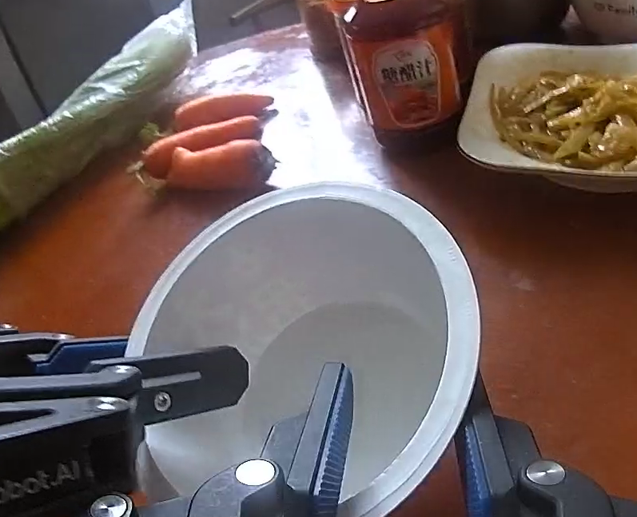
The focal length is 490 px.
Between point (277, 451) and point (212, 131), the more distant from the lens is point (212, 131).
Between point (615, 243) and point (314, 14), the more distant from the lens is point (314, 14).
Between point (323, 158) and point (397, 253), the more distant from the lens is point (323, 158).
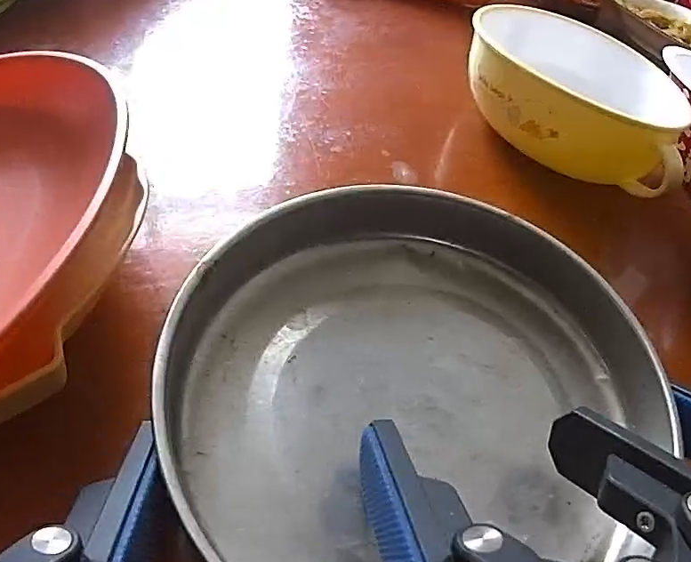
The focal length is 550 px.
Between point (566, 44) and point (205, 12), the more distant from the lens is point (205, 12).
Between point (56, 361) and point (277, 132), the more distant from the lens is point (277, 132).
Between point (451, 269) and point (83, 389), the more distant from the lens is point (451, 269).
